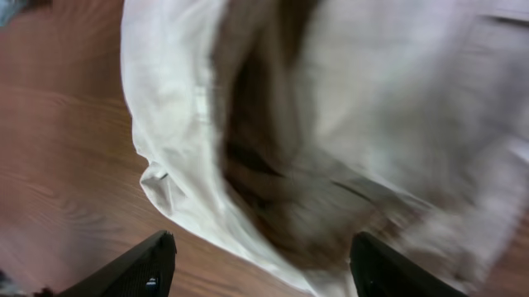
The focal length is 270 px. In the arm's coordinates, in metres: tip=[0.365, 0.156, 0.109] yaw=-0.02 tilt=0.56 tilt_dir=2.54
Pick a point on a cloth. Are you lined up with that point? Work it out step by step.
Cloth: at (327, 111)
Going straight down, the gripper lands at: (336, 177)
Offset right in the image ~ -0.009 m
Offset up in the image ~ 0.048 m
Image right, in the arm's axes = (cos(yaw), sin(yaw)) = (cos(-0.02), sin(-0.02)) = (1.000, -0.020)
Image up, in the arm's axes = (-sin(yaw), cos(yaw)) = (0.020, 1.000)
Move = offset right * image right + offset up * image up = -0.009 * (1.000, -0.020) + 0.048 * (0.020, 1.000) = (-0.008, 0.048) m
New position = tip + move = (0.365, 0.156) + (-0.008, 0.048) = (0.357, 0.204) m
Distance to move = sqrt((-0.008)**2 + 0.048**2) = 0.049 m
Lined up (within 0.02 m)? 0.049 >= 0.02, so no
